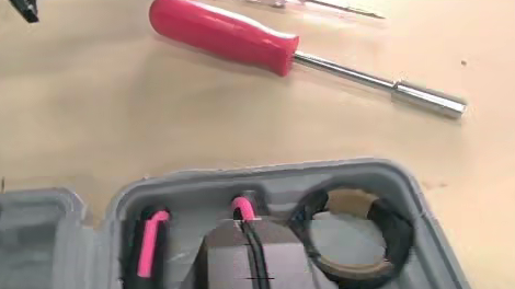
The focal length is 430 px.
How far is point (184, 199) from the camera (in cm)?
17.0
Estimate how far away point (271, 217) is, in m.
0.168
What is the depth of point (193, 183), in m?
0.168
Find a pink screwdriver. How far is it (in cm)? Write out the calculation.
Position in the image: (231, 35)
Endpoints: (151, 9), (462, 113)
Size in pixels = √((462 − 151)² + (113 − 9)²) = 328 px
True size ≈ 17.3 cm
Depth = focal length × true size / size in pixels = 430 × 17.3 / 328 = 22.7 cm
